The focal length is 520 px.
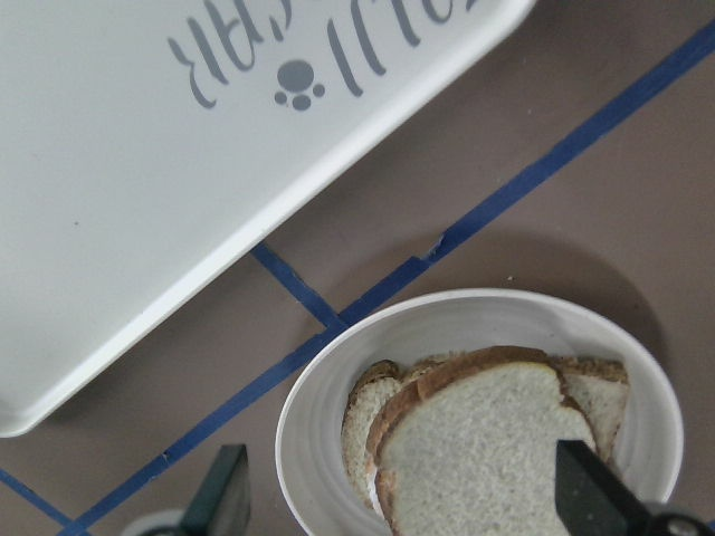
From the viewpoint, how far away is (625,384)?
23.6 centimetres

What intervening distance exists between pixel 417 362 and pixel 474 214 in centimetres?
7.8

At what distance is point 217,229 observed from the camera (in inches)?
9.59

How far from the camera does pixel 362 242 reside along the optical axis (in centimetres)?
24.3

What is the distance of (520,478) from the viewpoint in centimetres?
24.0

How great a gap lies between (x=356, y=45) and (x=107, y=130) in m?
0.12

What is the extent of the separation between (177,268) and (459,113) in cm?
15.0

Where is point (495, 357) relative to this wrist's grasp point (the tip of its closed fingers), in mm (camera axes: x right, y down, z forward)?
(46, -19, 62)

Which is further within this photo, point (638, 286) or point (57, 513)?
point (57, 513)

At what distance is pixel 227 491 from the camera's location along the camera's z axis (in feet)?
0.41

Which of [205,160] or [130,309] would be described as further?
[130,309]

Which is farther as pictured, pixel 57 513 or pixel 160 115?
pixel 57 513

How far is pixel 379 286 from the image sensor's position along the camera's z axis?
0.825 feet

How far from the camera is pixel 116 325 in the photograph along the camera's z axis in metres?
0.27

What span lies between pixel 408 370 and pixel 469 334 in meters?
0.04

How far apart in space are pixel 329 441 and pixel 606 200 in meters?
0.18

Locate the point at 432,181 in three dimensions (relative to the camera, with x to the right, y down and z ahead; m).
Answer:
(0.032, -0.038, 0.229)

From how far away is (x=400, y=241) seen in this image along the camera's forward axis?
9.50 inches

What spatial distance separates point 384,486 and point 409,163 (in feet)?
0.47

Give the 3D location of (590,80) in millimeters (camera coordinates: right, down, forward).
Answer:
(92, -75, 207)

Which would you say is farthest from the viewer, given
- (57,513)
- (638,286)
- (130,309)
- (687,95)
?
(57,513)

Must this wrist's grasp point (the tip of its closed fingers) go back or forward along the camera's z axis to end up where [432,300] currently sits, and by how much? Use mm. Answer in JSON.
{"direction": "forward", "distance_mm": 61}

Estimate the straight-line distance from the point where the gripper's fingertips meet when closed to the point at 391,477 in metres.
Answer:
0.08

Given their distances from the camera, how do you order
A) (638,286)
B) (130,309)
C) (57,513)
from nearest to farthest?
(638,286)
(130,309)
(57,513)

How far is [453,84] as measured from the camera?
0.21m

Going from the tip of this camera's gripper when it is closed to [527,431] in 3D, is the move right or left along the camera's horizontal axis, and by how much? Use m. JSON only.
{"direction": "right", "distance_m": 0.063}

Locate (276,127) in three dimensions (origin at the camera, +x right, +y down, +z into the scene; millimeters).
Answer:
(-36, -60, 222)
